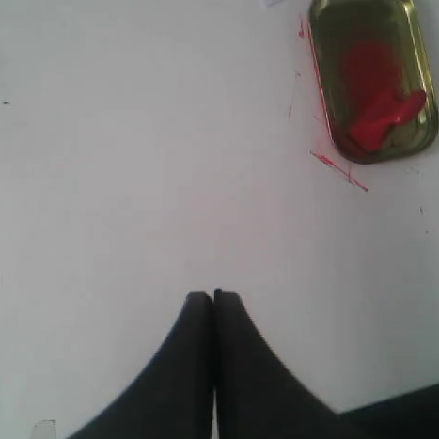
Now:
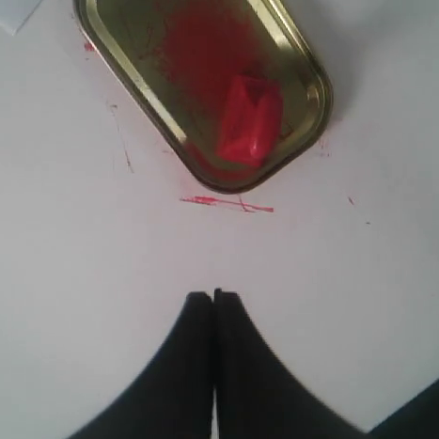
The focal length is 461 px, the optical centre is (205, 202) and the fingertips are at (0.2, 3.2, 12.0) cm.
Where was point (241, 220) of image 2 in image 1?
[341, 187]
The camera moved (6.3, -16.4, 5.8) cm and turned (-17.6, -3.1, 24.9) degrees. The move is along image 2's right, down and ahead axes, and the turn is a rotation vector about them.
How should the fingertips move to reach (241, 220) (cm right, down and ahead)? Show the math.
Same point in image 1: (341, 187)
Lens distortion: small
With the camera's turn undone = (341, 187) rotated by (17.6, 3.1, -24.9) degrees = (327, -27)
Disparity in y = -27 - 220 = -247 px
Pixels from centre = -27 - 202 = -229 px
Depth = (focal length * move down - pixels from centre * move ahead) / disparity = (461 * (-16.4) - (-229) * 5.8) / (-247) = (-7560.4 - (-1328.2)) / (-247) = -6232.2 / (-247) = 25.2 cm
Right of the camera = (x - centre x) * depth / focal length = (241 - 205) * 25.2 / 461 = 2.0 cm
Down from the camera = (y - centre y) * depth / focal length = (220 - 202) * 25.2 / 461 = 1.0 cm
Offset = (right, down, depth) - fingertips = (2.0, 1.0, 25.2) - (0.2, 3.2, 12.0) = (1.8, -2.2, 13.2) cm
Between the fingers? no
